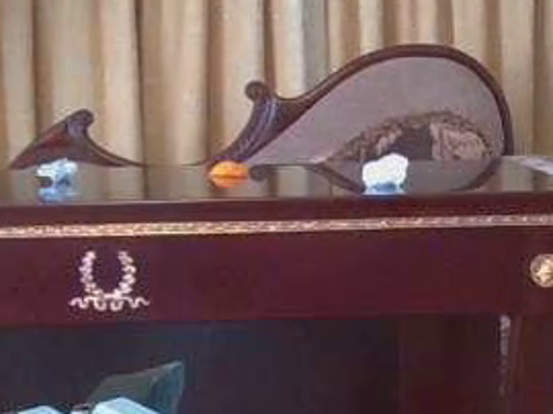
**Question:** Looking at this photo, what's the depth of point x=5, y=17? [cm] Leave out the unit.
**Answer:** 311.1

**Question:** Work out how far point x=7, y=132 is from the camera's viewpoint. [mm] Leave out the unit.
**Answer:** 3175

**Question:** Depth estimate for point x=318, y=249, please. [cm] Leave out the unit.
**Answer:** 98.6

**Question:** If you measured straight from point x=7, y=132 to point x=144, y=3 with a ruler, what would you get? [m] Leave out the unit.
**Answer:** 0.730

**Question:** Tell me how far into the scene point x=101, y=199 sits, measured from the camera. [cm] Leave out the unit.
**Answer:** 102.3

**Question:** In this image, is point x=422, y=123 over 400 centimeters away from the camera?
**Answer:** nope

